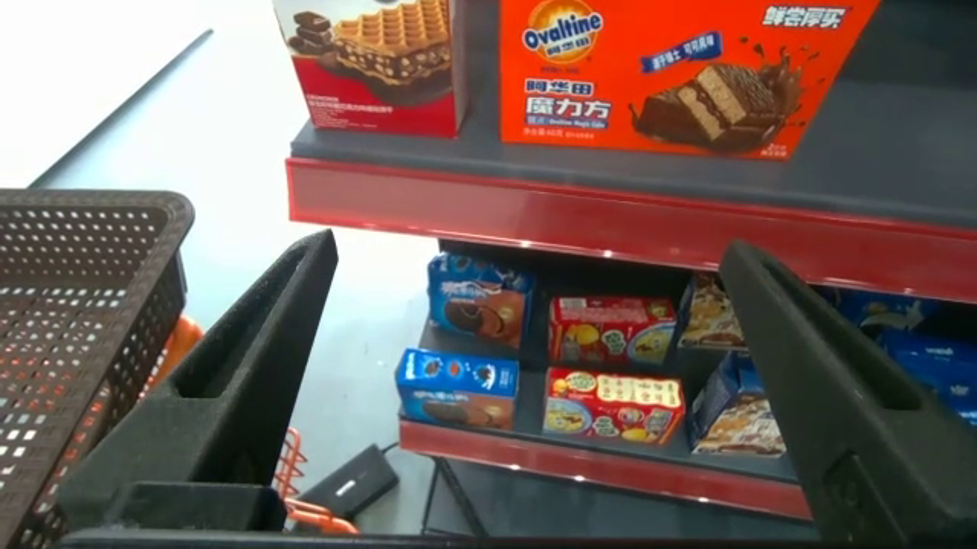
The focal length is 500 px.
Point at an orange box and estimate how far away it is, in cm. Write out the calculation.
Position in the image: (660, 75)
Edge pixels: (501, 80), (832, 80)
Size in pixels = 832 - 501 = 331 px
True size ≈ 17.2 cm
Depth = focal length · true size / size in pixels = 500 · 17.2 / 331 = 26.0 cm
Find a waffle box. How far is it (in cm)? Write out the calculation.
Position in the image: (374, 51)
Edge pixels: (295, 68), (463, 68)
Size in pixels = 463 - 295 = 168 px
True size ≈ 10.1 cm
Depth = focal length · true size / size in pixels = 500 · 10.1 / 168 = 30.1 cm
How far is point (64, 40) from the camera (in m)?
2.081
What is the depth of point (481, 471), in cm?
102.0
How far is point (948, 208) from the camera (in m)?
0.271
